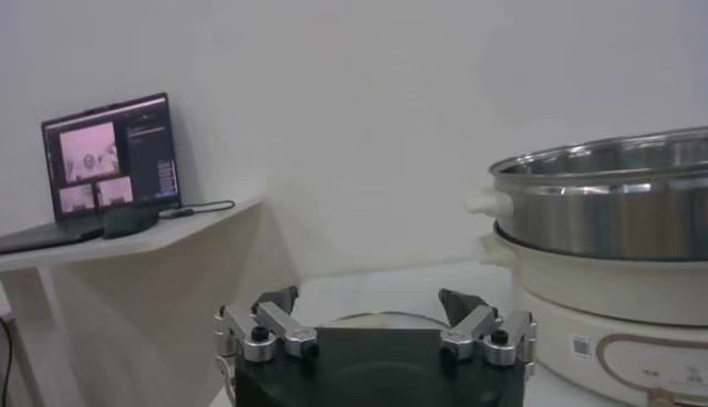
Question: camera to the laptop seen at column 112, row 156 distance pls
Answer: 83.3 centimetres.

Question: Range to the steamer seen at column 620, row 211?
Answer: 28.9 centimetres.

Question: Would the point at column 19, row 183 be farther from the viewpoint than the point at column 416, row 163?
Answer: Yes.

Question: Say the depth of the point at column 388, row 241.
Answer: 78.1 centimetres.

